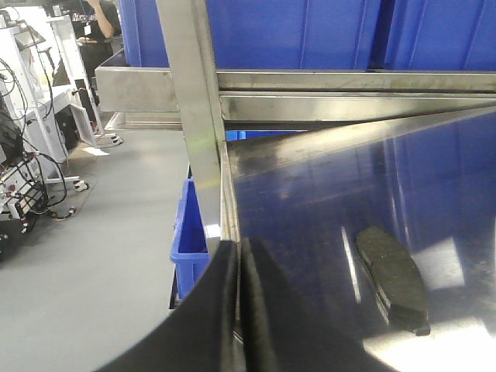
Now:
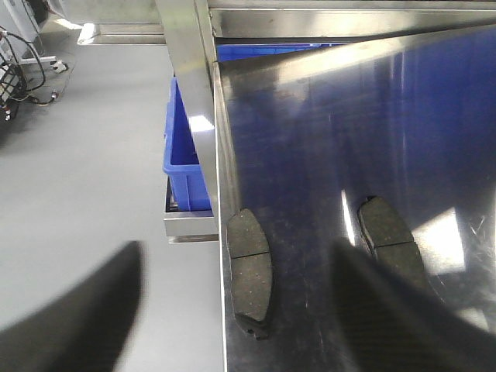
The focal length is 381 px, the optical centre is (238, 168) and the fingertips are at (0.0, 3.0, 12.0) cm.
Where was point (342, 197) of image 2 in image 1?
[341, 231]
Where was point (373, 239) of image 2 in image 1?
[370, 258]
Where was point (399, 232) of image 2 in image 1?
[395, 251]
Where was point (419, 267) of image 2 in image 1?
[417, 278]
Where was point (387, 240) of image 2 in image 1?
[384, 258]
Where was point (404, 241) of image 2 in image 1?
[400, 258]
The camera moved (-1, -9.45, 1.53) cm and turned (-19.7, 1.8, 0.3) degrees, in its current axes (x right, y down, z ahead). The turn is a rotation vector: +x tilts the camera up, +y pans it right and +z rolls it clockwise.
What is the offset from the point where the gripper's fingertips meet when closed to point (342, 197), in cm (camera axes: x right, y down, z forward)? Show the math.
Match in image 1: (341, 231)
Lens distortion: small
With the camera's turn undone = (341, 231) rotated by (19.7, -1.8, -0.3) degrees = (328, 98)
Shift in y = 98 - 197 = -99 px
Pixels from centre = 98 - 168 = -70 px
Depth = (focal length * move down - pixels from centre * move ahead) / shift = (381 * (-9.45) - (-70) * 1.53) / (-99) = (-3600.45 - (-107.1)) / (-99) = -3493.35 / (-99) = 35.3 cm
Right of the camera = (x - centre x) * depth / focal length = (342 - 238) * 35.3 / 381 = 9.6 cm
Down from the camera = (y - centre y) * depth / focal length = (197 - 168) * 35.3 / 381 = 2.7 cm
Offset = (right, down, depth) - fingertips = (9.6, 2.7, 35.3) - (0.0, 3.0, 12.0) = (9.6, -0.3, 23.3) cm
Would closing now pinch that exact spot? no
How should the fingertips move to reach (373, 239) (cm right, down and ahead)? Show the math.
Match in image 1: (370, 258)
Lens distortion: small
With the camera's turn undone = (370, 258) rotated by (19.7, -1.8, -0.3) degrees = (354, 124)
Shift in y = 124 - 239 = -115 px
Pixels from centre = 124 - 168 = -44 px
Depth = (focal length * move down - pixels from centre * move ahead) / shift = (381 * (-9.45) - (-44) * 1.53) / (-115) = (-3600.45 - (-67.32)) / (-115) = -3533.13 / (-115) = 30.7 cm
Right of the camera = (x - centre x) * depth / focal length = (373 - 238) * 30.7 / 381 = 10.9 cm
Down from the camera = (y - centre y) * depth / focal length = (239 - 168) * 30.7 / 381 = 5.7 cm
Offset = (right, down, depth) - fingertips = (10.9, 5.7, 30.7) - (0.0, 3.0, 12.0) = (10.9, 2.7, 18.7) cm
Would closing now pinch that exact spot? no
